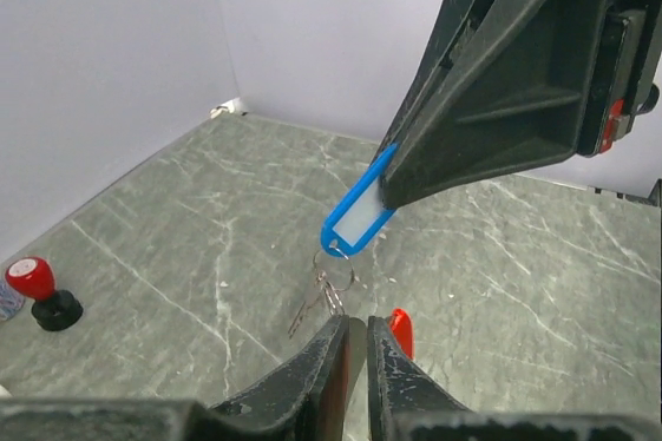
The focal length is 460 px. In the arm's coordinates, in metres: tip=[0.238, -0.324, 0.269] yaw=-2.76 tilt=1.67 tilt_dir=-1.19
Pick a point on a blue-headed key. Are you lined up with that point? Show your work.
Blue-headed key: pixel (360, 215)
Going straight down, the gripper lands: below the image
Offset right in the image: about -0.006 m
Offset up in the image: about 0.036 m
Image right, in the arm's axes = (cos(yaw), sin(yaw)) = (cos(-2.76), sin(-2.76)) = (-0.928, -0.372)
Image up, in the arm's axes = (-sin(yaw), cos(yaw)) = (0.372, -0.928)
Move = offset right * image right + offset up * image up = -0.006 * (-0.928, -0.372) + 0.036 * (0.372, -0.928) = (0.019, -0.031) m
New position = tip + move = (0.238, -0.324) + (0.019, -0.031) = (0.257, -0.355) m
Length of the move = sqrt(0.019^2 + (-0.031)^2) = 0.036 m
Lined up (within 0.02 m)? 0.036 >= 0.02, so no
